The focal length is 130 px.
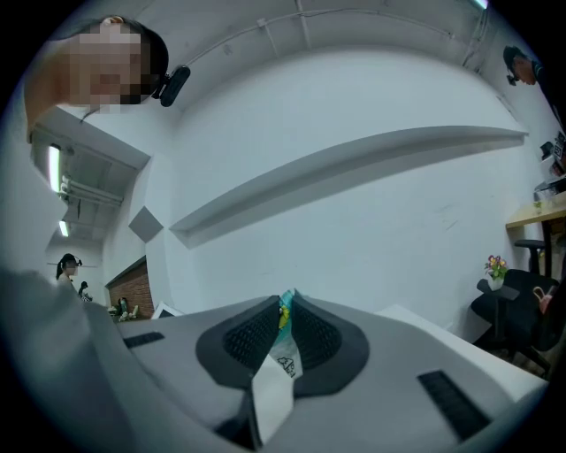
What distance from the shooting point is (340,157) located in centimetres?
60.6

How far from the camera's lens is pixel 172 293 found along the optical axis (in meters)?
0.648

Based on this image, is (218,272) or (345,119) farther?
(218,272)

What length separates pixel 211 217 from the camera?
0.845 m

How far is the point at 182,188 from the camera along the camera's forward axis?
780 millimetres

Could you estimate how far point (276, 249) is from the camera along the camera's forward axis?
0.688 m

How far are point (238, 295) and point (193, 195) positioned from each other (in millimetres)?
663

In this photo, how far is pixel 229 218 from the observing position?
806mm

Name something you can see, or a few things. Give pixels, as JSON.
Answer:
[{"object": "pencil pouch", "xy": [282, 357]}]

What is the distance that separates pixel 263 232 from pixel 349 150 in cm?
61.6

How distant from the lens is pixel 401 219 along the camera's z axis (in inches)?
20.92

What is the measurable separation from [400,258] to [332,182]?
503mm

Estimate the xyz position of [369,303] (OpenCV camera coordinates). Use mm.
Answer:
(387, 346, 510)

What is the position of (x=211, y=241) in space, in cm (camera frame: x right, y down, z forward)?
(-48.9, 8.7, 82.3)

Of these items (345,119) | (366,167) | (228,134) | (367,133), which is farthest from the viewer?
(228,134)

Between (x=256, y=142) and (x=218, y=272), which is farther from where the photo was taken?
(x=218, y=272)

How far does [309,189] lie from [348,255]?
386mm

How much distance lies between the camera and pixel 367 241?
0.567m
